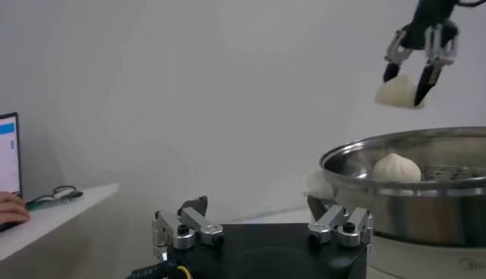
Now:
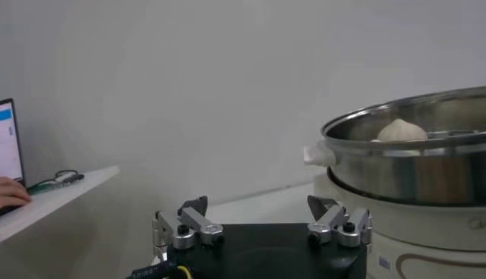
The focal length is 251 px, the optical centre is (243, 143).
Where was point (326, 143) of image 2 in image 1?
[323, 175]
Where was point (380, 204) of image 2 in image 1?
[376, 239]
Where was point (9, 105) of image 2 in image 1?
[13, 118]
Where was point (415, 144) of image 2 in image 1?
[409, 185]
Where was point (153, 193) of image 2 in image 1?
[149, 212]
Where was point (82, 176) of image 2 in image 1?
[81, 193]
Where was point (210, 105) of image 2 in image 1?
[211, 127]
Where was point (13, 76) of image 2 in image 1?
[19, 90]
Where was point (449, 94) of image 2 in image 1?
[440, 131]
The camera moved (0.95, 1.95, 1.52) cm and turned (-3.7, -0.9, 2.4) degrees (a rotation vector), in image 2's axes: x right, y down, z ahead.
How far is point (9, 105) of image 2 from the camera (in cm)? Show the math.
In image 1: (13, 118)
Lens distortion: small
Without the rotation = (13, 118) rotated by (3.7, 0.9, -2.4) degrees = (17, 112)
Disparity in x = 17 - 9 = 8 px, too small to triangulate
Depth by eye ≈ 68.6 cm
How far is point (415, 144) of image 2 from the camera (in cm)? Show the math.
In image 1: (409, 185)
Lens distortion: small
Without the rotation = (409, 185) rotated by (3.7, 0.9, -2.4) degrees = (415, 162)
Disparity in y = 162 - 144 = 18 px
Pixels from centre = 162 - 143 = 19 px
Depth = (focal length · move down - pixels from centre · move ahead) / disparity = (251 · 1.95 - 19 · 1.52) / 18 = (489.45 - 28.88) / 18 = 460.57 / 18 = 25.6 cm
